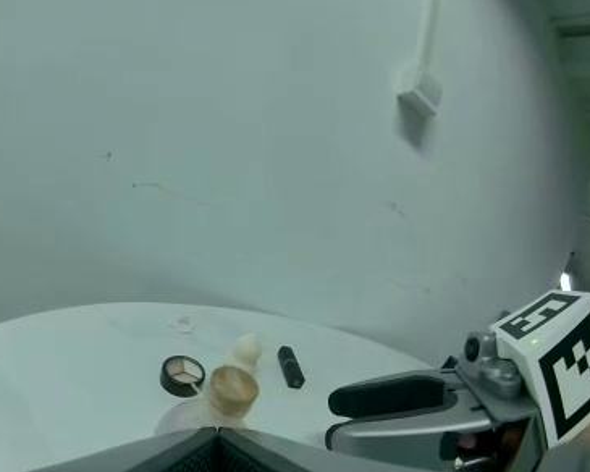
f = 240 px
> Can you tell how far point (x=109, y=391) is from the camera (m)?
Close to 0.153 meters.
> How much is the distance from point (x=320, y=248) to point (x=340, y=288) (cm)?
Around 11.8 centimeters.
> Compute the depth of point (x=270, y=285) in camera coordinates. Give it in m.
The camera is 0.503 meters from point (x=270, y=285).
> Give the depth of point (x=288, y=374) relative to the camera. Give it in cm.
30.6 centimeters or so.
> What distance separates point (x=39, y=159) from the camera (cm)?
Close to 27.6 centimeters.
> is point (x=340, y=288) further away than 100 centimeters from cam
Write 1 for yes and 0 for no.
0
